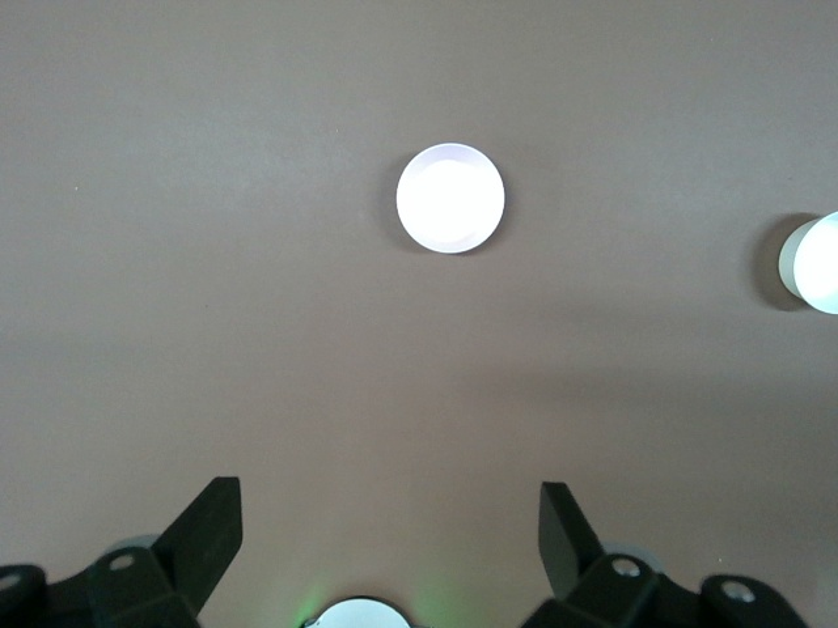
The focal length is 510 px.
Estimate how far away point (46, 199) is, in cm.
61.6
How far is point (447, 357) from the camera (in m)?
0.640
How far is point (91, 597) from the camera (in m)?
0.098
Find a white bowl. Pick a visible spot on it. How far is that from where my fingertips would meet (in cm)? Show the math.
Where the fingertips would meet: at (391, 511), depth ≈ 16.4 cm
White bowl: at (815, 262), depth ≈ 57.9 cm
Forward = object depth - fingertip depth = 57.9 - 16.4 = 41.5 cm
Right of the fingertips ≈ 46.2 cm
Down from the fingertips ≈ -12.8 cm
Distance = sqrt(forward^2 + right^2 + down^2) = sqrt(41.5^2 + 46.2^2 + (-12.8)^2) = 63.4 cm
